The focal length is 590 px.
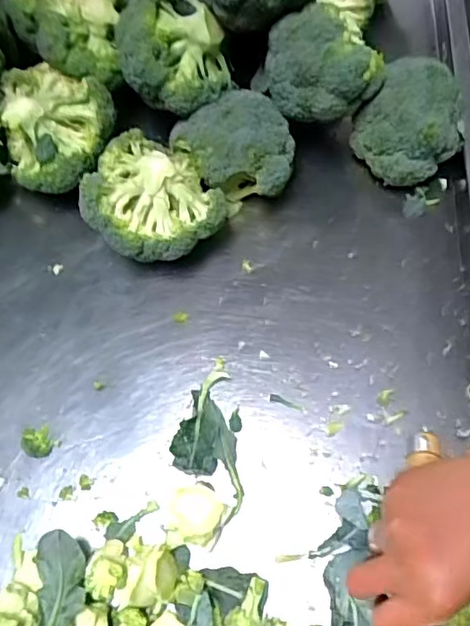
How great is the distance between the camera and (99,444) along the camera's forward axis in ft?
1.75

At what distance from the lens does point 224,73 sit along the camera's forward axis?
1.932 feet

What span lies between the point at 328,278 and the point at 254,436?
17.6 centimetres

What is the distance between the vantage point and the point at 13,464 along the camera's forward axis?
52.8 centimetres

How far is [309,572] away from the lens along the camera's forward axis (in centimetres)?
47.8

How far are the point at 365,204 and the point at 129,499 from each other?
1.236 feet

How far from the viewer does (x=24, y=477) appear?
0.52m

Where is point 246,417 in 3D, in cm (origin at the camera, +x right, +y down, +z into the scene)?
(1.0, 9.4, 53.0)

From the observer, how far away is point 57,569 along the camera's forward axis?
444 millimetres

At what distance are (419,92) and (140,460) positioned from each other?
42.4 cm

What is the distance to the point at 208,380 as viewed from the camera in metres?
0.54

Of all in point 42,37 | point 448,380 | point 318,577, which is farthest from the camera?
point 42,37

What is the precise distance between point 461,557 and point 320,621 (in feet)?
0.59

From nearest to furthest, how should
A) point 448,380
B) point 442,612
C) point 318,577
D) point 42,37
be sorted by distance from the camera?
point 442,612, point 318,577, point 448,380, point 42,37

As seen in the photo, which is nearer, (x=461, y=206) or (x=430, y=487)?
(x=430, y=487)

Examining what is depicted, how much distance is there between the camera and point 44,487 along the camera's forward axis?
51.8 cm

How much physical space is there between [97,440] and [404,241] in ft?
1.18

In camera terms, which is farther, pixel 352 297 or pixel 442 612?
pixel 352 297

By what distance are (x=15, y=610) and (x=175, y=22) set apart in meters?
0.51

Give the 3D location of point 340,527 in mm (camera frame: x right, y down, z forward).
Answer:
(87, 176, 479)

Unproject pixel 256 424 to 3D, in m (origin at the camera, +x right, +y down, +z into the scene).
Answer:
(0.020, 0.100, 0.529)

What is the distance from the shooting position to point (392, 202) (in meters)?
0.62

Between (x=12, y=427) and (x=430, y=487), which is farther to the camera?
(x=12, y=427)
